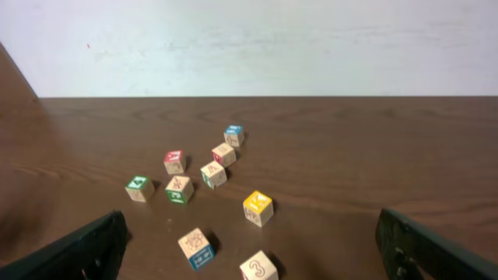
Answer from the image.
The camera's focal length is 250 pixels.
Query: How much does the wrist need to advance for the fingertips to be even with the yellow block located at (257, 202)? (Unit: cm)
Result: 20.5
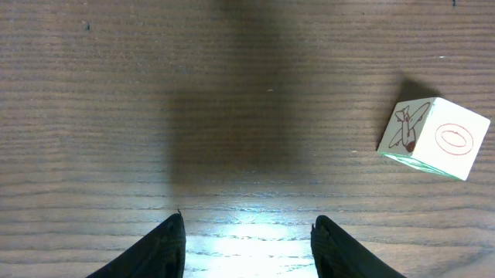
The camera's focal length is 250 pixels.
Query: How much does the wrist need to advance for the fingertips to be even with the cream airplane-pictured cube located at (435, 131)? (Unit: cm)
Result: 3.2
